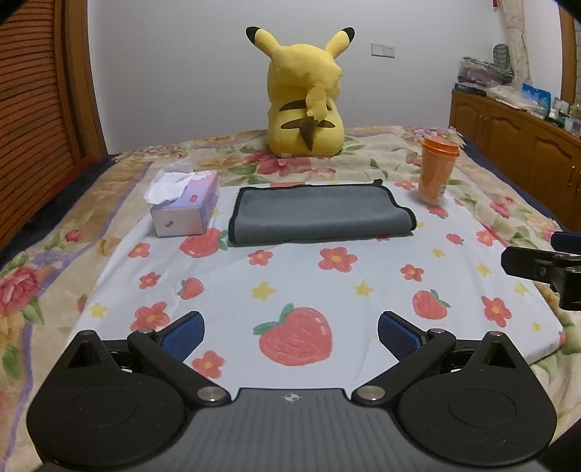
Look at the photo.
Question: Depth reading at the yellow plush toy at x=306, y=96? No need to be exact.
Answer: 66 cm.

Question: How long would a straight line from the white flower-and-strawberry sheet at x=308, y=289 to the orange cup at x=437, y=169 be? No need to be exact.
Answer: 36 cm.

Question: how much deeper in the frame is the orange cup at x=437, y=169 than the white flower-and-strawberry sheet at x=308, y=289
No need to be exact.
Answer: 12 cm.

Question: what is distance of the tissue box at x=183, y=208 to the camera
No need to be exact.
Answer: 40 cm.

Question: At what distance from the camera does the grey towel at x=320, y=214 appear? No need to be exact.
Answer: 45 cm.

